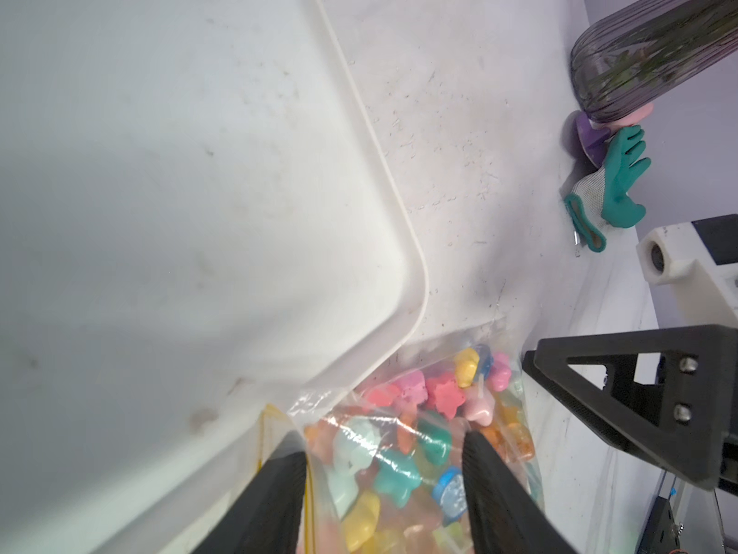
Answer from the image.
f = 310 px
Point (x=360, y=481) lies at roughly 14.2 cm from the camera.
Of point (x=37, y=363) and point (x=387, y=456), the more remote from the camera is point (x=387, y=456).
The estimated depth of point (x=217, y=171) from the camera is 13.1 cm.
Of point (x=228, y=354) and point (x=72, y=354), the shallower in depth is point (x=72, y=354).
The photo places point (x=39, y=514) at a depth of 9.8 cm.
